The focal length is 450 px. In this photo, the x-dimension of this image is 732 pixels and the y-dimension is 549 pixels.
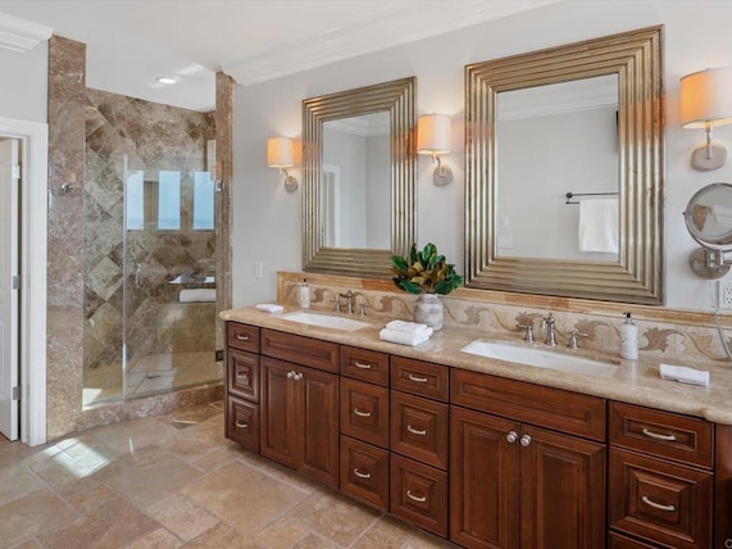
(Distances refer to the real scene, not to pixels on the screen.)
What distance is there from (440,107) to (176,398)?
299cm

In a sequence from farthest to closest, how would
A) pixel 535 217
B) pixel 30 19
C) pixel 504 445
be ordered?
pixel 30 19, pixel 535 217, pixel 504 445

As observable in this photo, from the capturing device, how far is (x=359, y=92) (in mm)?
2885

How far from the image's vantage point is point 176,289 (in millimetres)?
4343

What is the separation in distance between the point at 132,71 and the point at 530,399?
397 cm

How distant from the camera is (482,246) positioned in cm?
247

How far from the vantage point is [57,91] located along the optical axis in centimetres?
302

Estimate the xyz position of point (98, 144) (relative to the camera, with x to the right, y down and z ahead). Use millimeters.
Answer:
(-2649, -1286, 4405)

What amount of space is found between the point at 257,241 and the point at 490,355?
2099 mm

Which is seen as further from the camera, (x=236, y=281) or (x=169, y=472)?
(x=236, y=281)

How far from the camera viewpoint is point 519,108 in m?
2.35

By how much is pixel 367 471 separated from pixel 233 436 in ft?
3.54

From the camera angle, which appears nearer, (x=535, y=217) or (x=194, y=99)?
(x=535, y=217)

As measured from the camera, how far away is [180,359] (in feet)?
13.8

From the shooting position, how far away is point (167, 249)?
4.31 m

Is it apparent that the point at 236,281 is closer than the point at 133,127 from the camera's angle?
Yes

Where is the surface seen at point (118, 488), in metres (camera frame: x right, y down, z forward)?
(-1.40, 1.20, 2.52)

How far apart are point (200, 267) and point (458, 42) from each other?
291 cm

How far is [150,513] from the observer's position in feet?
7.53

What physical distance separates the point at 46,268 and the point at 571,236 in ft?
10.7

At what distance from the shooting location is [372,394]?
7.34ft

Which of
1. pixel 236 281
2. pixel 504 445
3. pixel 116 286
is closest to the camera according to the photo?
pixel 504 445

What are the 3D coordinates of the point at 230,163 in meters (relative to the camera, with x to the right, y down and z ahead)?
(-1.11, -0.91, 3.67)
